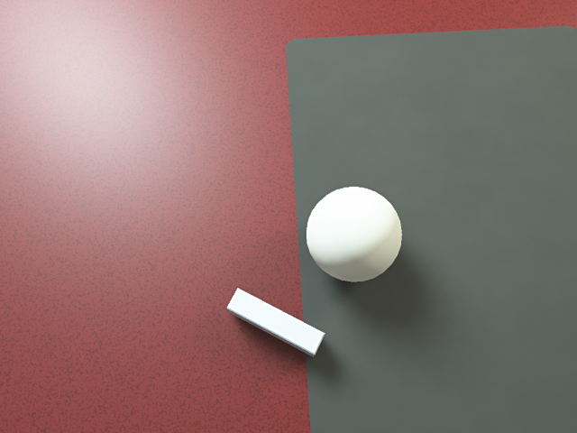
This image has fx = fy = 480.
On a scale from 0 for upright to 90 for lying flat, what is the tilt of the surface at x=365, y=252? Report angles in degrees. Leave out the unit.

53

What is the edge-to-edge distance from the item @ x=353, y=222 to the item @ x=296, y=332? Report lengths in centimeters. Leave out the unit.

3.1

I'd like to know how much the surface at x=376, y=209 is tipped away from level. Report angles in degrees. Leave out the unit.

25

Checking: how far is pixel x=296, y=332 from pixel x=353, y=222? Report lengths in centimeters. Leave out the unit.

7.2

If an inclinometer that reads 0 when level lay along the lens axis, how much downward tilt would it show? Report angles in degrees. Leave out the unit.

71

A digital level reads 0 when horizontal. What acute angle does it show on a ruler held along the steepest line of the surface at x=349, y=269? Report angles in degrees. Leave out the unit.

63

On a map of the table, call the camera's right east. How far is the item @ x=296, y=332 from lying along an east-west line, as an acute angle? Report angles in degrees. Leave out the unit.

27

